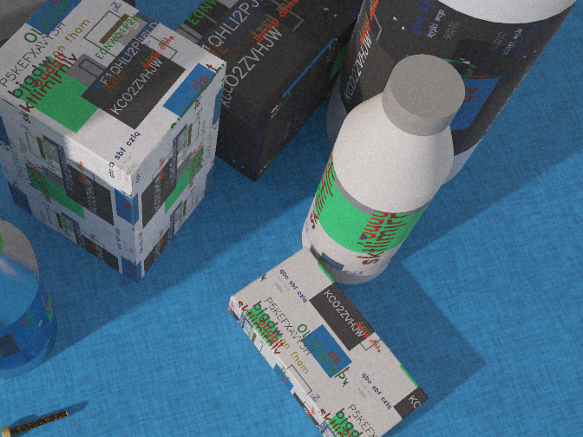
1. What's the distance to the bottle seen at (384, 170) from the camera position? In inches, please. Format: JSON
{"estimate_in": 13.9}
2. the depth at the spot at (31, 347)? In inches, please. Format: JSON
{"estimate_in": 15.2}
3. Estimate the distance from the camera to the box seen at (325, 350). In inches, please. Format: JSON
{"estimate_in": 16.4}
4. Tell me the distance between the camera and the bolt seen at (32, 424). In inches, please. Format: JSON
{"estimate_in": 15.6}
